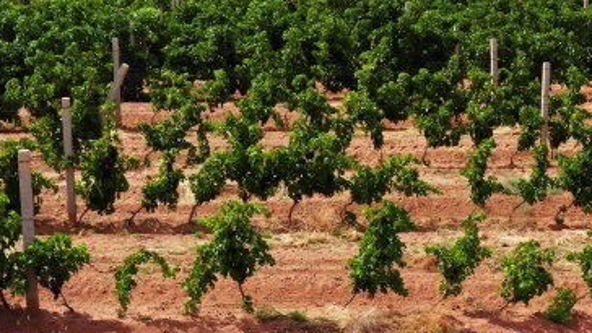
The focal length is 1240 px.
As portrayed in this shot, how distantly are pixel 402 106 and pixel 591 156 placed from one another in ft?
15.4

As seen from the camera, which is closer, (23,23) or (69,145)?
(69,145)

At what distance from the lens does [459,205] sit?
50.3 feet

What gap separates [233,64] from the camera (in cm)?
2453

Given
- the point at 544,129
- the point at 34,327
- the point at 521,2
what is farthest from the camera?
the point at 521,2

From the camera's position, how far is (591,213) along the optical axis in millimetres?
15114

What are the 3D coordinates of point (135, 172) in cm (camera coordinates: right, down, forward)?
(-222, 9, 1709)

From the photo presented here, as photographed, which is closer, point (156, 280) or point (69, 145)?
point (156, 280)

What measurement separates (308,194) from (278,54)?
29.3 feet

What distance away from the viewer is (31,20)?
80.7 feet

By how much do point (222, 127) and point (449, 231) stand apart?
3.16m

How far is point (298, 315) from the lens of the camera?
11.5 m

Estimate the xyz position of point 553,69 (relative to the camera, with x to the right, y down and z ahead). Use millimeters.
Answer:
(4882, -1853, 23862)

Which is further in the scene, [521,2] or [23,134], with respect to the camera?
[521,2]

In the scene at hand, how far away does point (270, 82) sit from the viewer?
61.4 feet

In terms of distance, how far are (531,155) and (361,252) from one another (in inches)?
291

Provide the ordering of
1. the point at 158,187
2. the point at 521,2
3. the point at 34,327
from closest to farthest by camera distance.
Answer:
the point at 34,327 < the point at 158,187 < the point at 521,2

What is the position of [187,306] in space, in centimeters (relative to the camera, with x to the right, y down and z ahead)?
(-98, 127, 1120)

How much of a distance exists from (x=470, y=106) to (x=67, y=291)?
7600mm

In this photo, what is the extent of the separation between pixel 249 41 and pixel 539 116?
27.9ft

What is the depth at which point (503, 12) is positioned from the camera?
3127 cm

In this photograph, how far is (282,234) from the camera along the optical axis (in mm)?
14280

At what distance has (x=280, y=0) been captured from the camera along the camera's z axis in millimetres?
30343
